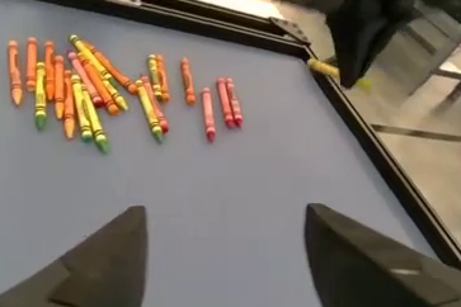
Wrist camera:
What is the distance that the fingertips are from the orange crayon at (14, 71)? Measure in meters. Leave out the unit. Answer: 0.34
